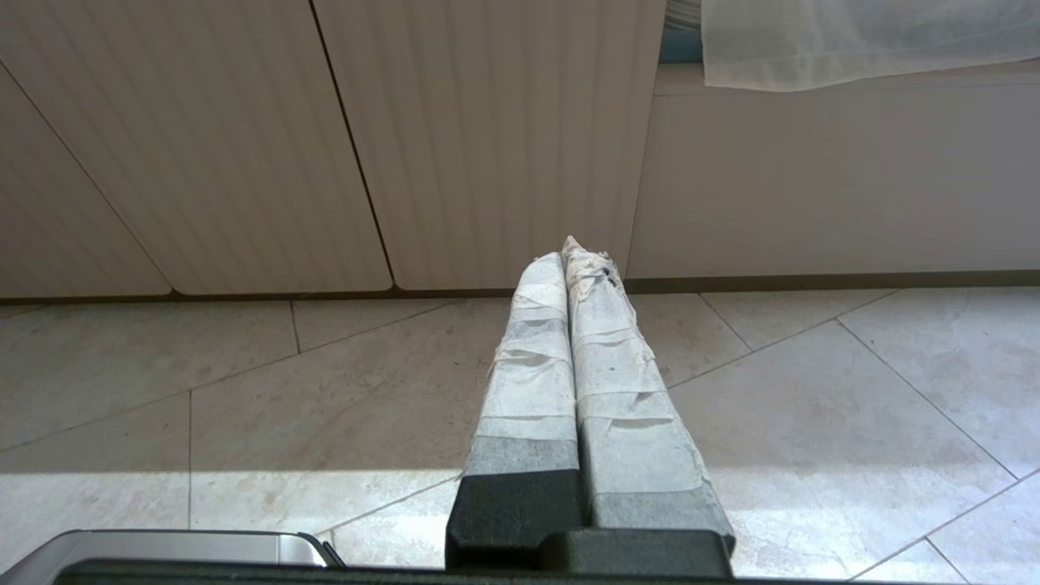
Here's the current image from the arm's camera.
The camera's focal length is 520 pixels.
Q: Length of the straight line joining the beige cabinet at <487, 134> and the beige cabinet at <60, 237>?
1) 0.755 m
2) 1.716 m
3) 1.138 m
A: 1
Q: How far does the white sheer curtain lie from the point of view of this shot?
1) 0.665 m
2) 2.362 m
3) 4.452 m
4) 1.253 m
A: 1
